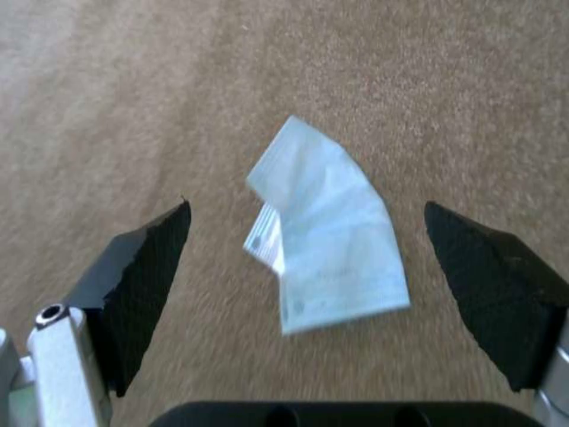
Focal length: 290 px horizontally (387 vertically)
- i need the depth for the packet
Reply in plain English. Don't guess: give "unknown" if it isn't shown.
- About 8.4 inches.
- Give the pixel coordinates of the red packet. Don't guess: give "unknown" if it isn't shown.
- unknown
